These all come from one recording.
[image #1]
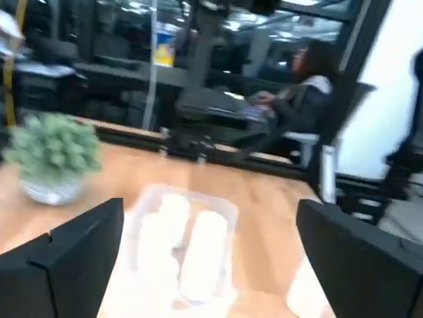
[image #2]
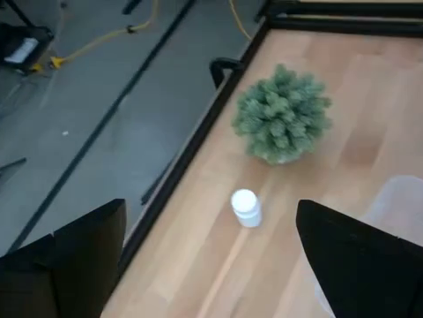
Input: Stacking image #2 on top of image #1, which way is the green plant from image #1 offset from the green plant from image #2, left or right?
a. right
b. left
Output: b
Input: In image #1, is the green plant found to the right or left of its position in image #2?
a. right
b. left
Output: b
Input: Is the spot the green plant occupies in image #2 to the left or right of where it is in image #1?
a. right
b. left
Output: a
